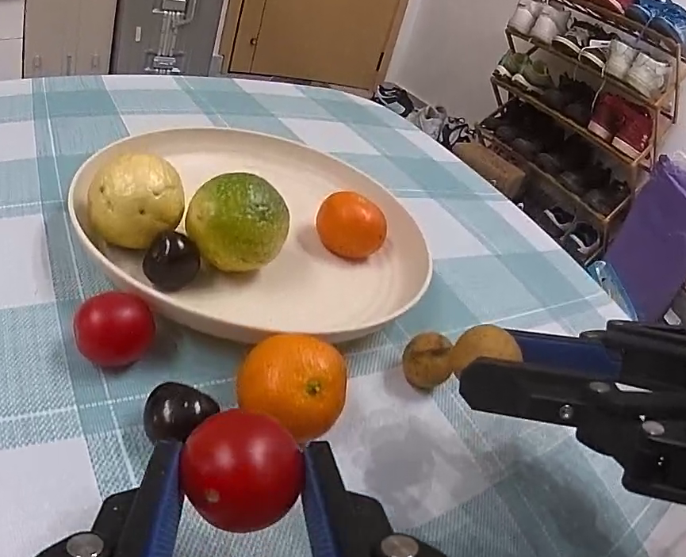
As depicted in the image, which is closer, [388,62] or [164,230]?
[164,230]

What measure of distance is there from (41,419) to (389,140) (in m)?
0.44

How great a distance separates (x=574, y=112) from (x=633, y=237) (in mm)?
467

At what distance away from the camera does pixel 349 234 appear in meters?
0.27

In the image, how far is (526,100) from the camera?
1631mm

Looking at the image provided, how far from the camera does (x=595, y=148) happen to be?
5.192 feet

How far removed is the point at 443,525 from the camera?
6.71 inches

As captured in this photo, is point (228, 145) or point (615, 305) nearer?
point (228, 145)

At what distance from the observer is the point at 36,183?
254mm

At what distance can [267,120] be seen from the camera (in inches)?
17.28

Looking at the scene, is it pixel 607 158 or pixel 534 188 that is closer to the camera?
pixel 607 158

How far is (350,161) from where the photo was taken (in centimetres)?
41.6

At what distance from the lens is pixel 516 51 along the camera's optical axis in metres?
1.73

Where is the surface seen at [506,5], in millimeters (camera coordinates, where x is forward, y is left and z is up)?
(1822, -771, 1190)

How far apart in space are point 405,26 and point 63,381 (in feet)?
8.69

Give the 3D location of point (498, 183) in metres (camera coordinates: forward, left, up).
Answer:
(1.596, -0.540, 0.328)

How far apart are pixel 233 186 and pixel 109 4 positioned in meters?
1.47

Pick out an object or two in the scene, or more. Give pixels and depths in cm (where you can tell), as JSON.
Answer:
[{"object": "cream plate", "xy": [359, 315]}, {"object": "green citrus", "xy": [240, 222], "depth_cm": 20.8}, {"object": "red tomato", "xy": [242, 470], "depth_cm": 9.9}, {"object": "pale yellow fruit", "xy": [135, 200], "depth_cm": 19.7}, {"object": "dark plum", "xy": [178, 410], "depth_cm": 14.7}]
